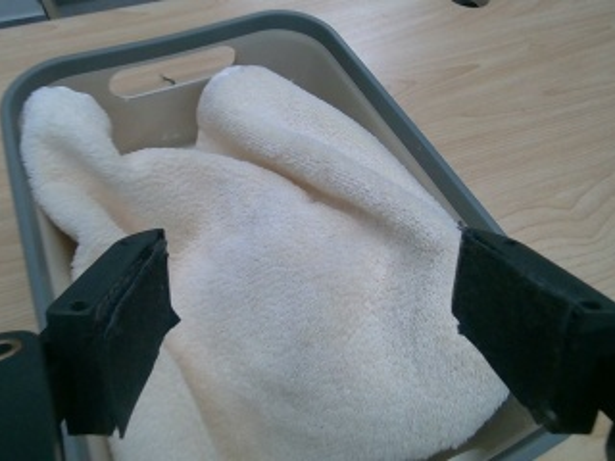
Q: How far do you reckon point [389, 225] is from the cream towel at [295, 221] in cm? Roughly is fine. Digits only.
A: 4
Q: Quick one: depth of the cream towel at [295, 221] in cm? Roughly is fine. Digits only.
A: 20
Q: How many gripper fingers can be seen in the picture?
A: Two
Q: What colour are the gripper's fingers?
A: Black
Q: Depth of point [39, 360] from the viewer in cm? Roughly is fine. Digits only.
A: 6
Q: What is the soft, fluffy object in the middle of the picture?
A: It is a towel.
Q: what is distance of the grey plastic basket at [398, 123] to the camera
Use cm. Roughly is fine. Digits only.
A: 23
